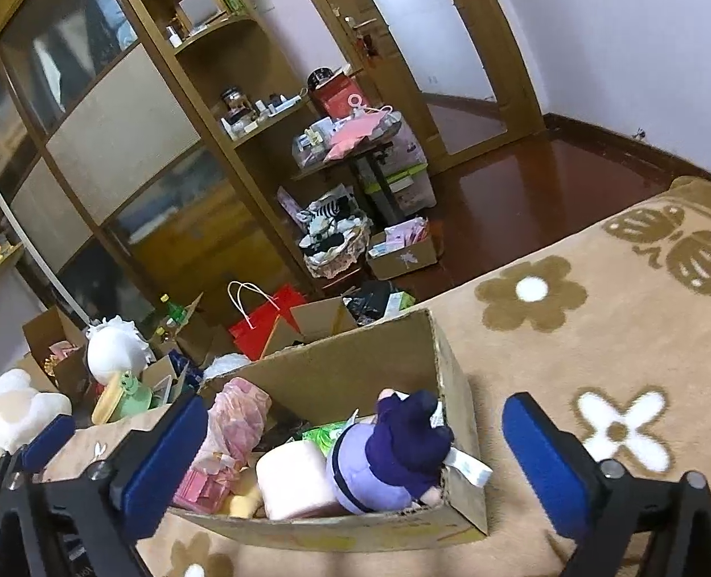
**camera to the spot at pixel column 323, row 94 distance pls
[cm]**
142.7 centimeters

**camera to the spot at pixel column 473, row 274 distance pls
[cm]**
112.7 centimeters

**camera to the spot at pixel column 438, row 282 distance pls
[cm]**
118.1 centimeters

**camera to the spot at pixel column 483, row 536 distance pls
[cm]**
18.7 centimeters

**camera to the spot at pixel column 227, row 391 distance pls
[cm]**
29.2 centimeters

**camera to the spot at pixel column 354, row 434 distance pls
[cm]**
19.3 centimeters

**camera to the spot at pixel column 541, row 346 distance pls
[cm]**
28.8 centimeters

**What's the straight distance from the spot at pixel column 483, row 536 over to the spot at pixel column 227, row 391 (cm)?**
24.2 centimeters

